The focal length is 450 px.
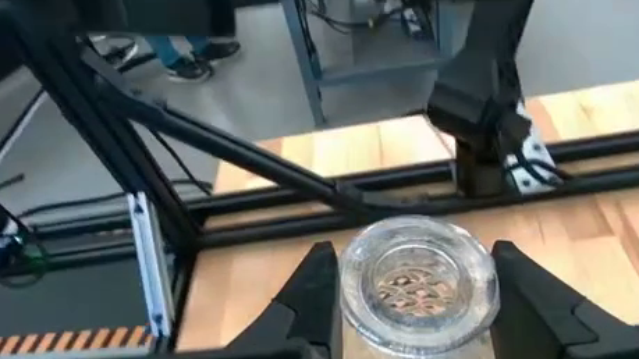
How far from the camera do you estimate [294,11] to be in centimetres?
166.8

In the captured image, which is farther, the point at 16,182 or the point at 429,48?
the point at 16,182

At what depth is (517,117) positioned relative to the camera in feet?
1.42

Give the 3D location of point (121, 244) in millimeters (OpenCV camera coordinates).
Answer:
(-240, 80, 575)

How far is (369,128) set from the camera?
0.65m

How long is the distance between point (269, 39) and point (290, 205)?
223.8cm

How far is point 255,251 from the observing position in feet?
1.77

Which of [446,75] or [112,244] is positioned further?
[112,244]

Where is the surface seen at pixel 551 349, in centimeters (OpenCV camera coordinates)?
(3.4, 2.5, 6.1)

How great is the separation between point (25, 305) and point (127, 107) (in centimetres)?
30.9

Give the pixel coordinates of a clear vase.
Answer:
(418, 312)

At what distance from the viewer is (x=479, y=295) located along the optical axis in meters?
0.10

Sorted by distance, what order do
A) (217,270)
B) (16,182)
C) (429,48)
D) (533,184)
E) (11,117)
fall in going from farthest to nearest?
1. (11,117)
2. (16,182)
3. (429,48)
4. (217,270)
5. (533,184)

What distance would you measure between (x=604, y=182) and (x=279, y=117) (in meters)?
1.69

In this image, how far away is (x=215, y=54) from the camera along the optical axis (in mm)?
2513

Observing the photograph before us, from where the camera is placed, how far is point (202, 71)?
244.1cm

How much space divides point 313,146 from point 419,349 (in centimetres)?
56.0

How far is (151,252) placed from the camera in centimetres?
48.7
